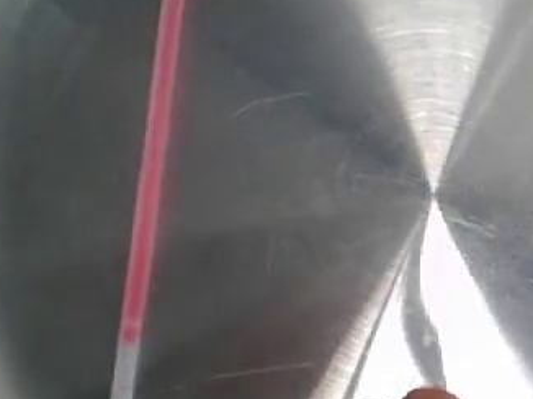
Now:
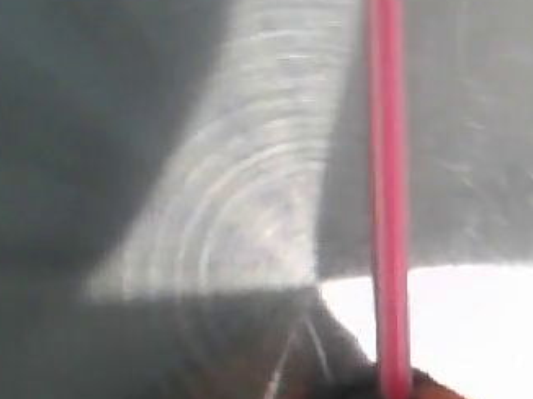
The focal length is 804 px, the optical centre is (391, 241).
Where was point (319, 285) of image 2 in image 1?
[437, 214]
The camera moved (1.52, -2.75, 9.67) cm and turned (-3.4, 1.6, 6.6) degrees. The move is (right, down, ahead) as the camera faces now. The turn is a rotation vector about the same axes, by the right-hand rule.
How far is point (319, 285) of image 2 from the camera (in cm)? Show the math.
Match in image 1: (437, 214)
Lens distortion: small
Corrected for the turn = (437, 214) rotated by (3.4, -1.6, -6.6) degrees = (409, 162)
Parallax in y = 162 - 285 = -123 px
Pixels from centre = 162 - 241 = -79 px
Depth = (focal length * move down - pixels from centre * move ahead) / parallax = (804 * (-2.75) - (-79) * 9.67) / (-123) = (-2211 - (-763.93)) / (-123) = -1447.07 / (-123) = 11.8 cm
